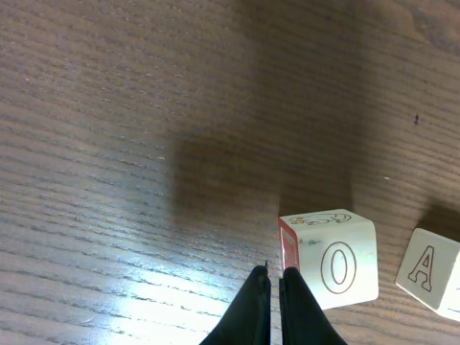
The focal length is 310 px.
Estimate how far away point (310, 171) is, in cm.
13.8
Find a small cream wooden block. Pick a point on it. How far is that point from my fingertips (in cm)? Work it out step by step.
Where the fingertips would meet: at (272, 282), depth ~ 9.5 cm
Small cream wooden block: at (327, 238), depth ~ 10.9 cm
Forward = object depth - fingertip depth = 10.9 - 9.5 = 1.4 cm
Right of the fingertips ~ 1.9 cm
Down from the fingertips ~ -1.1 cm
Distance = sqrt(forward**2 + right**2 + down**2) = sqrt(1.4**2 + 1.9**2 + (-1.1)**2) = 2.6 cm
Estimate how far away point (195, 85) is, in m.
0.125
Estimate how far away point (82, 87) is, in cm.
11.6
